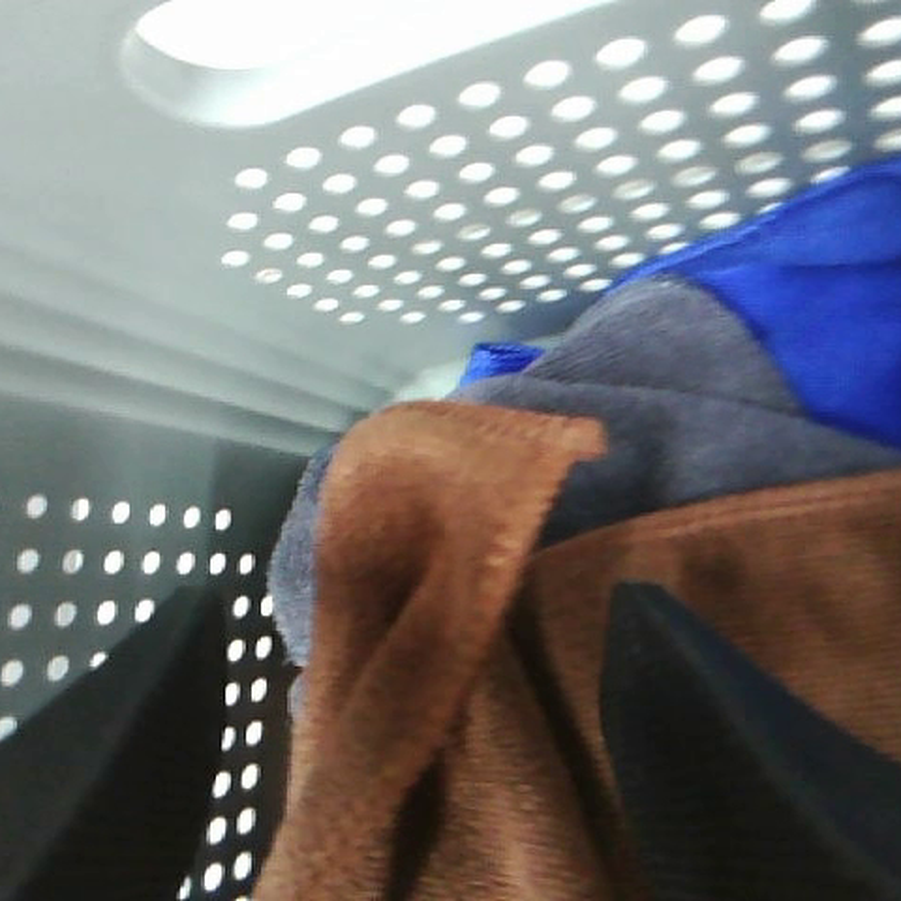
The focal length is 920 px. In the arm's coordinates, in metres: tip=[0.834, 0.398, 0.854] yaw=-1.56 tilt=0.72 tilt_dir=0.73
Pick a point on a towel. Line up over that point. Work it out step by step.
Towel: pixel (434, 622)
Going straight down, the gripper lands at: (435, 648)
Gap right in the image ≈ -0.001 m
Gap up in the image ≈ 0.004 m
Image right, in the arm's axes = (cos(yaw), sin(yaw)) = (cos(-1.56), sin(-1.56)) = (0.011, -1.000)
Image up, in the arm's axes = (-sin(yaw), cos(yaw)) = (1.000, 0.011)
Move = gap right · image right + gap up · image up = -0.001 · (0.011, -1.000) + 0.004 · (1.000, 0.011) = (0.004, 0.001) m
New position = tip + move = (0.834, 0.398) + (0.004, 0.001) = (0.838, 0.399) m
Length of the move = √(0.004² + 0.001²) = 0.004 m
Lined up before moving (within 0.02 m)? 0.004 < 0.02, so yes
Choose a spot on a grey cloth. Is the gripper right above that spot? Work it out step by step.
Grey cloth: pixel (659, 376)
Going straight down, the gripper lands at: (435, 648)
Gap right in the image ≈ 0.017 m
Gap up in the image ≈ 0.048 m
Image right, in the arm's axes = (cos(yaw), sin(yaw)) = (cos(-1.56), sin(-1.56)) = (0.011, -1.000)
Image up, in the arm's axes = (-sin(yaw), cos(yaw)) = (1.000, 0.011)
Move = gap right · image right + gap up · image up = 0.017 · (0.011, -1.000) + 0.048 · (1.000, 0.011) = (0.048, -0.016) m
New position = tip + move = (0.834, 0.398) + (0.048, -0.016) = (0.882, 0.382) m
Length of the move = √(0.048² + (-0.016)²) = 0.051 m
Lined up (within 0.02 m)? 0.051 ≥ 0.02, so no
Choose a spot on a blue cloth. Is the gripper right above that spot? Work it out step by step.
Blue cloth: pixel (866, 303)
Going straight down, the gripper lands at: (435, 648)
Gap right in the image ≈ 0.053 m
Gap up in the image ≈ 0.058 m
Image right, in the arm's axes = (cos(yaw), sin(yaw)) = (cos(-1.56), sin(-1.56)) = (0.011, -1.000)
Image up, in the arm's axes = (-sin(yaw), cos(yaw)) = (1.000, 0.011)
Move = gap right · image right + gap up · image up = 0.053 · (0.011, -1.000) + 0.058 · (1.000, 0.011) = (0.059, -0.052) m
New position = tip + move = (0.834, 0.398) + (0.059, -0.052) = (0.893, 0.346) m
Length of the move = √(0.059² + (-0.052)²) = 0.079 m
Lined up (within 0.02 m)? 0.079 ≥ 0.02, so no
